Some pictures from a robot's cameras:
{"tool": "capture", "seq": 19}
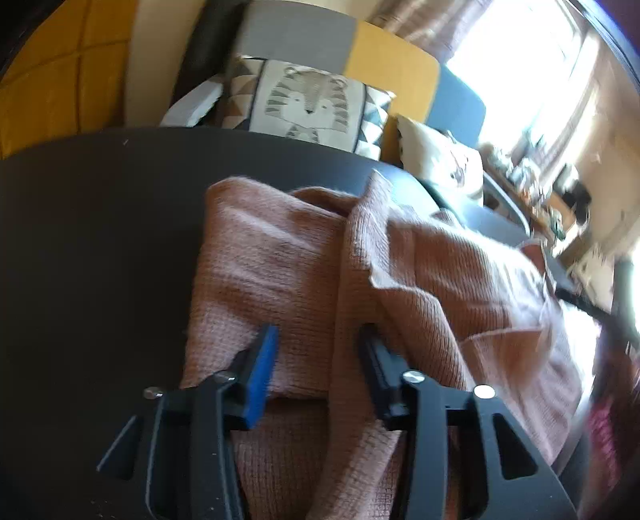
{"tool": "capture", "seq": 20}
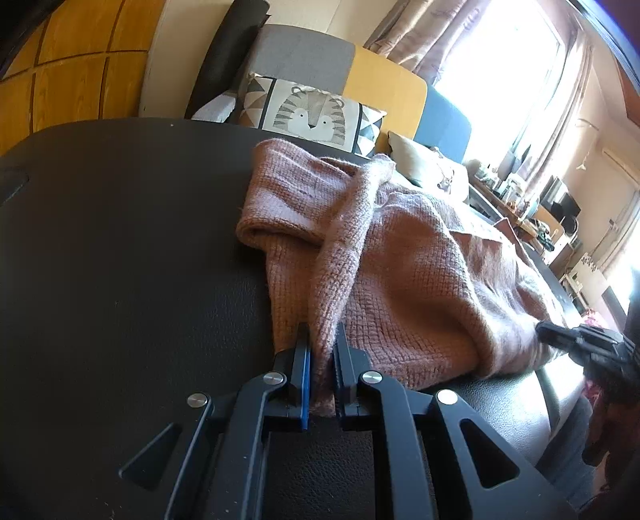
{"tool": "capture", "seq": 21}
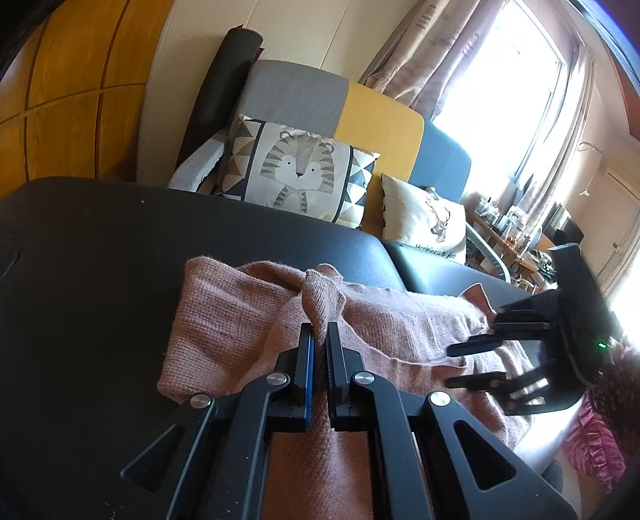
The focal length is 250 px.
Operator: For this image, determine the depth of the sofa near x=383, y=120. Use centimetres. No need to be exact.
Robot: 84cm
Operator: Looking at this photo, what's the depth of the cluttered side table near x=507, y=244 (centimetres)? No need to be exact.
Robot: 115cm
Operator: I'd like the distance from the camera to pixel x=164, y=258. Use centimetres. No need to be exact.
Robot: 26cm
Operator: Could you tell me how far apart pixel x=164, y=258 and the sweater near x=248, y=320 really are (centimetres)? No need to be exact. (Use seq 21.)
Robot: 15cm
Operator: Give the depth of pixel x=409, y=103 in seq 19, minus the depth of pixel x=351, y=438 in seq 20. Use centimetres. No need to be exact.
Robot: 62cm
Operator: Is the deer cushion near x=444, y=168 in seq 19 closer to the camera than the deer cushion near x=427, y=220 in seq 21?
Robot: yep
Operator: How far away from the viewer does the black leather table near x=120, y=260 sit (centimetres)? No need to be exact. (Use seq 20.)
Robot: 12cm
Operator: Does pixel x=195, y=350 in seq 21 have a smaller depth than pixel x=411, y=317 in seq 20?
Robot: nope
